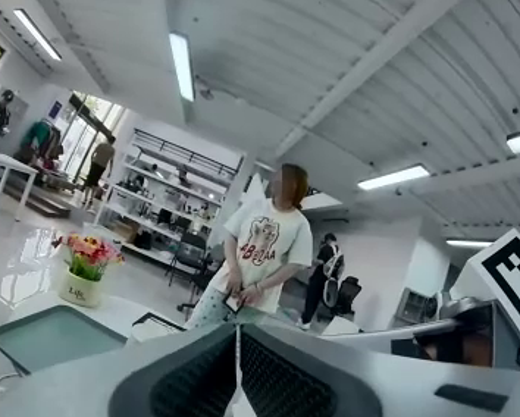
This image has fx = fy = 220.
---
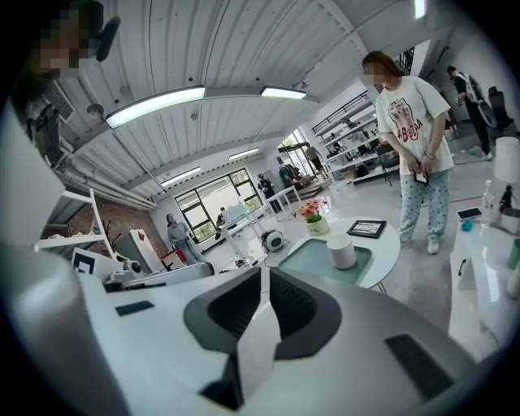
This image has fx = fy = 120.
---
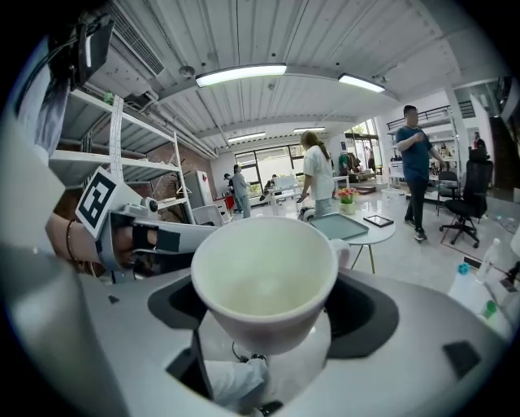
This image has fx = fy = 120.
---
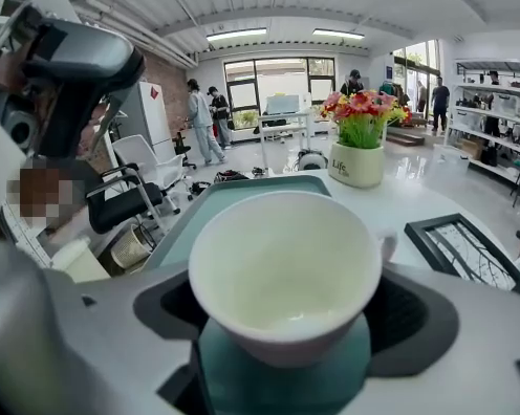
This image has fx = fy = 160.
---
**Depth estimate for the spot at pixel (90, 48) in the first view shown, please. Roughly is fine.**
The camera is 2.4 meters from the spot at pixel (90, 48) in the first view shown.

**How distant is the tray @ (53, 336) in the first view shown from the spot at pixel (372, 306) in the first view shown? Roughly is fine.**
Straight line: 5.3 meters.

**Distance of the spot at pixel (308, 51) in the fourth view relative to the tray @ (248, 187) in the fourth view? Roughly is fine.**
Close to 5.3 meters.

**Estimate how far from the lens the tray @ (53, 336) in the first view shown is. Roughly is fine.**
Maybe 0.3 meters.

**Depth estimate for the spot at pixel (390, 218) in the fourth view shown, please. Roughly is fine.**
Looks like 0.2 meters.

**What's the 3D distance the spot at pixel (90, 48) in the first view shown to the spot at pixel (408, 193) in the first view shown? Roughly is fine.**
Somewhere around 5.5 meters.

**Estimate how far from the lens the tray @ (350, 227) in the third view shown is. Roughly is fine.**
Depth: 0.6 meters.

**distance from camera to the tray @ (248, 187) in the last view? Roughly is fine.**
Roughly 0.3 meters.

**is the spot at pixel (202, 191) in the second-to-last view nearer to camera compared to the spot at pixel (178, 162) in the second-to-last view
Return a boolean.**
False

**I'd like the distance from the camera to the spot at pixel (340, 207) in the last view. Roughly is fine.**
Close to 0.1 meters.

